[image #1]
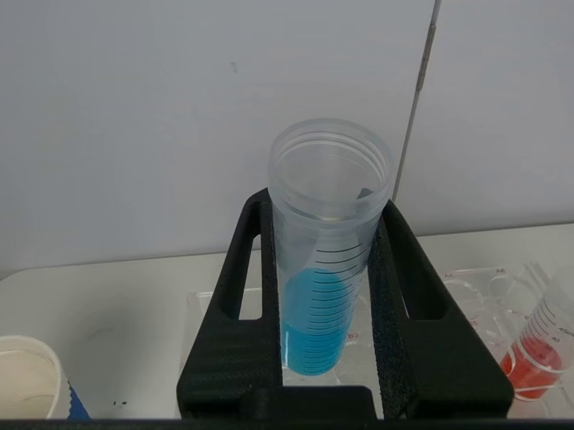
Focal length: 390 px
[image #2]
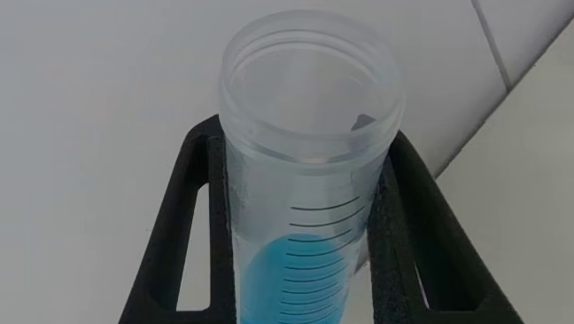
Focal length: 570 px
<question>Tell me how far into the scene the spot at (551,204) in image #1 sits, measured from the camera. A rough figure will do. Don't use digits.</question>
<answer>thirty-nine centimetres</answer>
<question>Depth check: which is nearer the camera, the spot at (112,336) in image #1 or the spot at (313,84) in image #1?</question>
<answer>the spot at (313,84) in image #1</answer>
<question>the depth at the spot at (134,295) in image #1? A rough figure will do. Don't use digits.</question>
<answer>thirty-five centimetres</answer>
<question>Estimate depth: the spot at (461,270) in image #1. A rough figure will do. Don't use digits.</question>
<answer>thirty-six centimetres</answer>
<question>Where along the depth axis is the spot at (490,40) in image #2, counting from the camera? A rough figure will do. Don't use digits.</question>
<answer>forty-seven centimetres</answer>
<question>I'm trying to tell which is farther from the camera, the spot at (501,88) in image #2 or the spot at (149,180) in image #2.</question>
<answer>the spot at (501,88) in image #2</answer>
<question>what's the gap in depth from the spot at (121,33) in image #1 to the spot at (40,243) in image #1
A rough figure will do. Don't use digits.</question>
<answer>eleven centimetres</answer>
